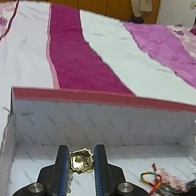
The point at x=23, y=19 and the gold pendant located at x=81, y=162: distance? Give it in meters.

I get 0.955 meters.

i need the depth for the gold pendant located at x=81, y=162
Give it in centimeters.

Approximately 11.3 centimeters.

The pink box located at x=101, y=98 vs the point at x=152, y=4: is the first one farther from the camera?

no

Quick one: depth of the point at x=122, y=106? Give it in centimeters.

23.1 centimeters.

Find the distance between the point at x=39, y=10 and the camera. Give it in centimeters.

The point at x=39, y=10 sits about 96.2 centimeters away.

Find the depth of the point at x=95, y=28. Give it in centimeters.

Around 98.7 centimeters.

